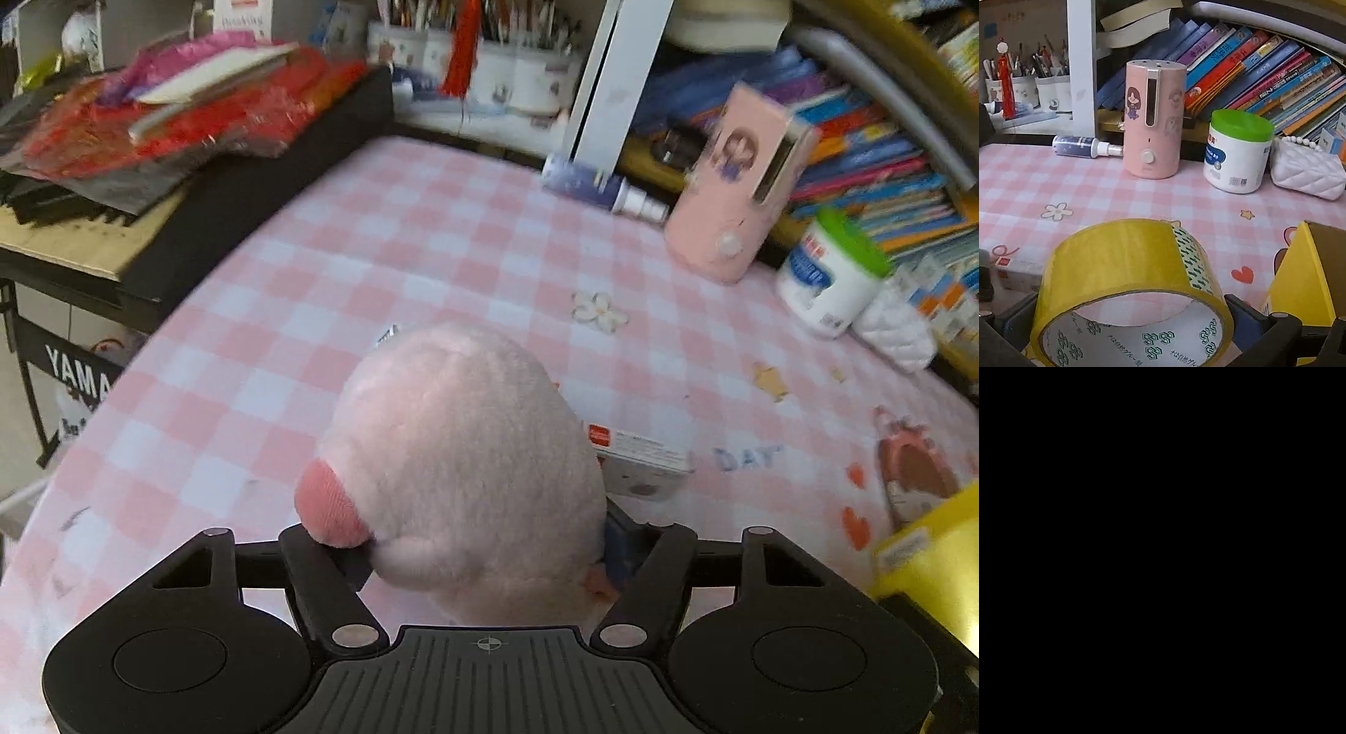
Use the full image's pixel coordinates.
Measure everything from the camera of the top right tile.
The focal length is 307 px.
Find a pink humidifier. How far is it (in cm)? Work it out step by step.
Pixel: (1154, 126)
Endpoints: (1124, 117), (1182, 121)
Apparent size = √((1182 − 1124)² + (121 − 117)²) = 58 px
Physical size ≈ 7.8 cm
Depth = focal length × physical size ÷ apparent size = 307 × 7.8 ÷ 58 = 41.3 cm
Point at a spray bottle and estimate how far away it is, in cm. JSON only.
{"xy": [1085, 145], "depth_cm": 46.7}
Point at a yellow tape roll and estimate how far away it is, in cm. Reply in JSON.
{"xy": [1133, 280], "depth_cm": 9.5}
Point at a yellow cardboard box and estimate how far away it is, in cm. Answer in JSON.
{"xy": [1304, 271], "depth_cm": 15.9}
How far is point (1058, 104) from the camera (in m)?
0.645
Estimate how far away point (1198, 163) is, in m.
0.480
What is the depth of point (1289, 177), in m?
0.403
